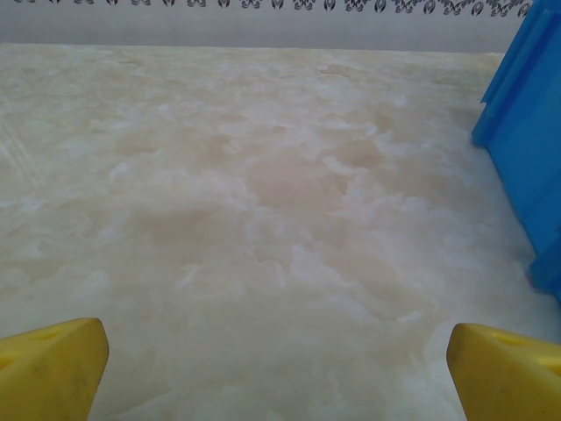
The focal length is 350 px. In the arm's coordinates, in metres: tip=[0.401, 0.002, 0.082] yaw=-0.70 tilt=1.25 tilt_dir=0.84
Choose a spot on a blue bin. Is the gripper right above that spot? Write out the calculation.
Blue bin: pixel (519, 124)
Where the gripper would land: (264, 415)
Gap right in the picture ≈ 0.172 m
Gap up in the picture ≈ 0.172 m
Picture right, in the arm's axes = (cos(yaw), sin(yaw)) = (cos(-0.70), sin(-0.70)) = (0.765, -0.644)
Picture up, in the arm's axes = (-sin(yaw), cos(yaw)) = (0.644, 0.765)
Move = gap right × picture right + gap up × picture up = 0.172 × (0.765, -0.644) + 0.172 × (0.644, 0.765) = (0.242, 0.021) m
Target = tip + move = (0.401, 0.002) + (0.242, 0.021) = (0.643, 0.023) m
Length of the move = √(0.242² + 0.021²) = 0.243 m
Lined up (within 0.02 m)? 0.243 ≥ 0.02, so no
